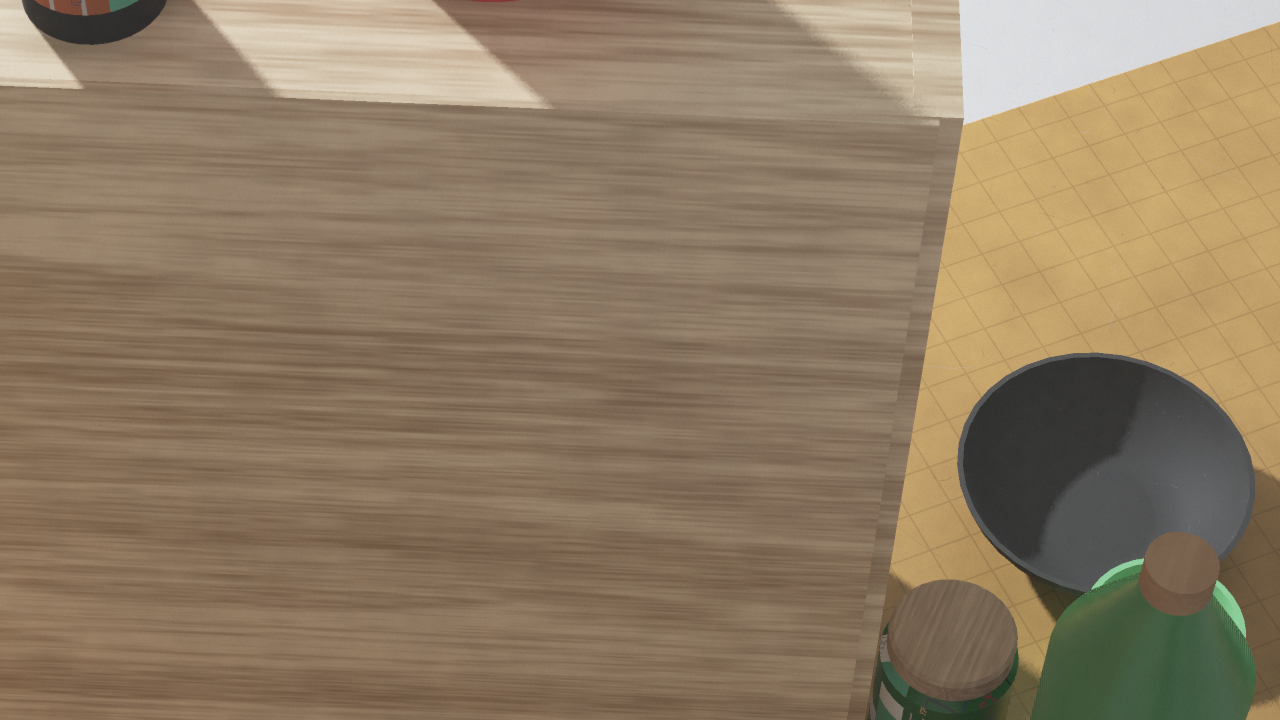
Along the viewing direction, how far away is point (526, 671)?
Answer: 1.38 metres
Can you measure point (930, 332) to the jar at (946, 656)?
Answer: 0.30 metres
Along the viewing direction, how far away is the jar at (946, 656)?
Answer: 1.45 metres
